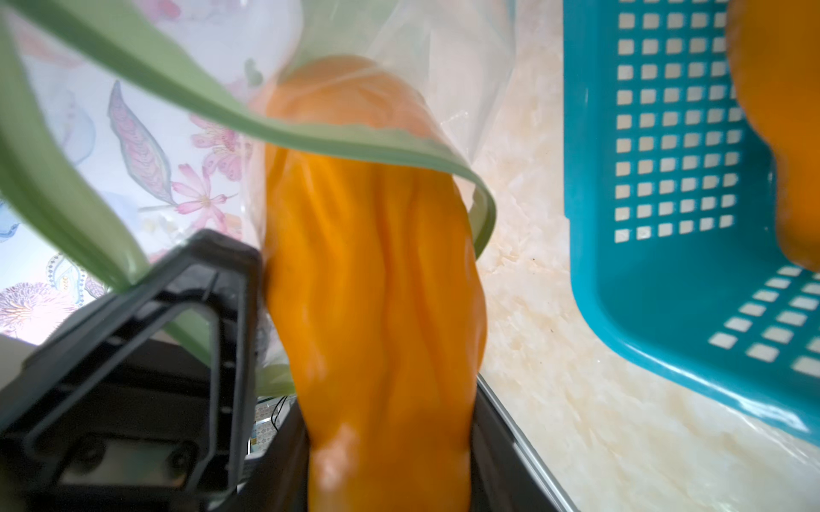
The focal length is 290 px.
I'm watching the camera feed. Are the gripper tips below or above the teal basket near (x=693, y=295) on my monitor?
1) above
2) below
2)
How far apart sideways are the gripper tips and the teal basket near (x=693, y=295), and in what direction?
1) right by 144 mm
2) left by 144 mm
1)
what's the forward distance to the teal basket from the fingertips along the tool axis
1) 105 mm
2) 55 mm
2)
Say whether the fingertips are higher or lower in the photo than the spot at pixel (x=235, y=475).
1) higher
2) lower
1)
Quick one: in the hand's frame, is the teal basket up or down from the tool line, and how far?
up by 4 mm
